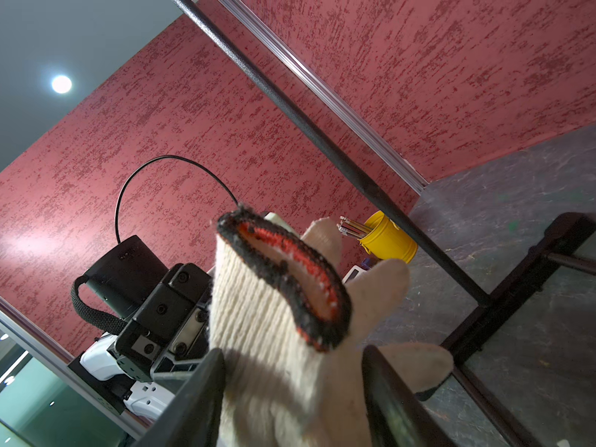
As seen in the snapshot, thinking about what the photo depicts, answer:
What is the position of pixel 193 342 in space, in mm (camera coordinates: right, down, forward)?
(-69, 73, 165)

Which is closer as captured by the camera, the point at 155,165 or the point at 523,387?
the point at 523,387

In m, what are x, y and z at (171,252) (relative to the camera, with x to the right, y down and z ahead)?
(-0.362, 0.077, 0.705)

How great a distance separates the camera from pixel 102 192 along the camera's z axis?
68.1cm

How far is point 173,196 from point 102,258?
54.6 cm

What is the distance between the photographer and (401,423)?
0.06 m

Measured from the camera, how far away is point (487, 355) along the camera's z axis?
33.2 cm

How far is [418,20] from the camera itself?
512 mm

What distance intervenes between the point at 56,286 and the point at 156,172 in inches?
14.66

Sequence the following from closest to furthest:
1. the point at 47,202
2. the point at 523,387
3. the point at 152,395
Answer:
1. the point at 523,387
2. the point at 152,395
3. the point at 47,202

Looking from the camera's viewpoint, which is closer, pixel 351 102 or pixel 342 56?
pixel 342 56

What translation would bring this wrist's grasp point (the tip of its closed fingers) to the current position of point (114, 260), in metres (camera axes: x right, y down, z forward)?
(-0.162, -0.018, 0.124)

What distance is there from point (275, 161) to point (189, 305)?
660 millimetres

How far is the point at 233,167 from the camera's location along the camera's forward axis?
76.5cm

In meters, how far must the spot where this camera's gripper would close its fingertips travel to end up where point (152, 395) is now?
0.46

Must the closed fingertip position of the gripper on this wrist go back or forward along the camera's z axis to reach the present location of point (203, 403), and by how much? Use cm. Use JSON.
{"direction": "back", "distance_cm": 2.3}

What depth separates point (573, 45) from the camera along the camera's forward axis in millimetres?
404

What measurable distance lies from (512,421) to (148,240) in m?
0.79

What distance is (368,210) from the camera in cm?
85.0

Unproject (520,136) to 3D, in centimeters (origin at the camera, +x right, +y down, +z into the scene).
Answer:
(49.2, -17.9, 56.3)

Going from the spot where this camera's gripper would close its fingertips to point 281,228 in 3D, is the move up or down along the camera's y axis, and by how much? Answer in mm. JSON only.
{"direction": "up", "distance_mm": 47}

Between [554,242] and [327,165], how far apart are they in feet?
1.93

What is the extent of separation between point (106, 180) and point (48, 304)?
1.087ft

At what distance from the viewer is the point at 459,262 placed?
0.48 meters

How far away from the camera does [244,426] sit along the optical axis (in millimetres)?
87

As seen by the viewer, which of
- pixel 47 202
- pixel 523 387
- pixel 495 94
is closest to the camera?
pixel 523 387

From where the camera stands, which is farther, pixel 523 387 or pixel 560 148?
pixel 560 148
